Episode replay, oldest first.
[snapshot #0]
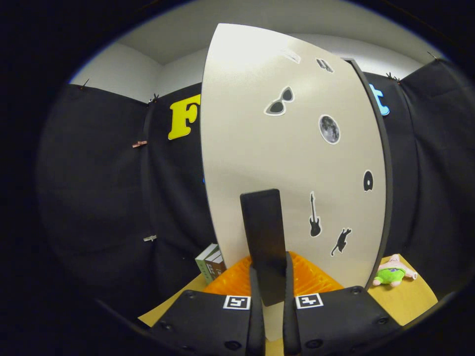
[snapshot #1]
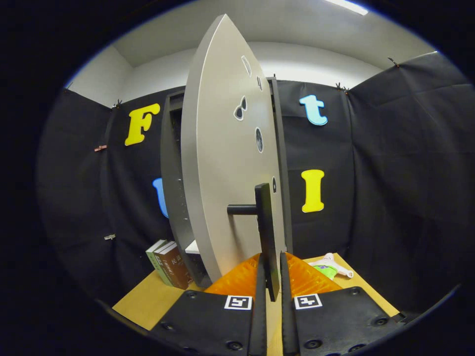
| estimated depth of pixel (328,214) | 923 mm |
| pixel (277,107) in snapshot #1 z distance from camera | 412 mm |
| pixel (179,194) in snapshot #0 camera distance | 880 mm |
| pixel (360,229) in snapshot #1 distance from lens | 847 mm |
